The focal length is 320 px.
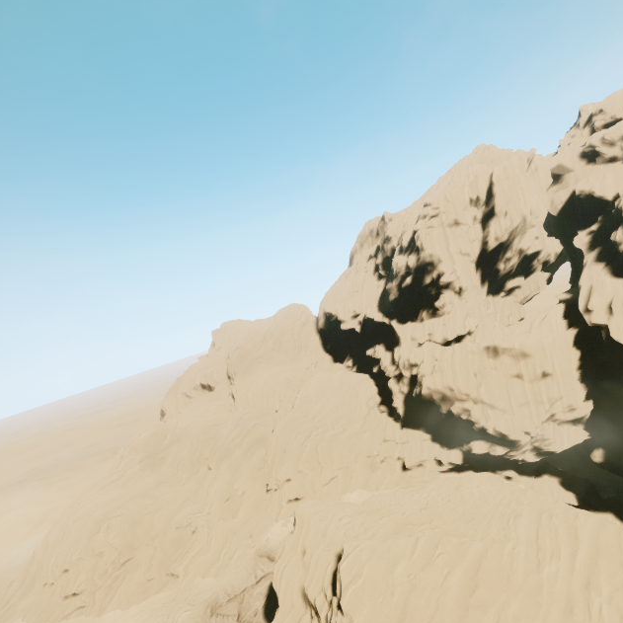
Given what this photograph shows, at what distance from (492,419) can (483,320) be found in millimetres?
13055

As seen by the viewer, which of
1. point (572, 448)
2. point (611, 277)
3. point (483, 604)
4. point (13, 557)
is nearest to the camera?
point (483, 604)

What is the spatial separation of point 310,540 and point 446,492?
14864 mm

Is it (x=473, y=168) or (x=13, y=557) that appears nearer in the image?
(x=473, y=168)

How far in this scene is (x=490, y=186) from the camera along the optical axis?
4222 cm

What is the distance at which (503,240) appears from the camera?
4145 cm

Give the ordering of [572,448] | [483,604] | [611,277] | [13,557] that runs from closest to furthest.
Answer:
1. [483,604]
2. [611,277]
3. [572,448]
4. [13,557]

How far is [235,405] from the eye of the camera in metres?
57.5

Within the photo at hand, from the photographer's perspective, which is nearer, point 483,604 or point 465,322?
point 483,604

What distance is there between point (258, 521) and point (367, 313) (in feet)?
115

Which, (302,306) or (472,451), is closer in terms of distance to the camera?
(472,451)

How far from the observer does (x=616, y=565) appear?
2062 cm

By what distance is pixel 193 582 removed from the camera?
1449 inches

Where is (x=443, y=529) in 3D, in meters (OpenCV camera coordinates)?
(9.80, 16.19, 23.46)

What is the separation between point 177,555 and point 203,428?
1607 cm

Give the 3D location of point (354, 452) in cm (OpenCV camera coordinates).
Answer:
(629, 2054, 4594)

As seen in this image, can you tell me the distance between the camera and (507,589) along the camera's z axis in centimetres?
1876

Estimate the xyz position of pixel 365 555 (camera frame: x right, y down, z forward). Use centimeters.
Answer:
(335, 1509, 1955)

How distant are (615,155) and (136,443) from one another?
8162 centimetres

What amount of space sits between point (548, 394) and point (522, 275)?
19.5 meters

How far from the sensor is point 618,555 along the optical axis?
21341 mm

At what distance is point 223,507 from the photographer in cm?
4150

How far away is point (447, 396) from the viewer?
40767mm
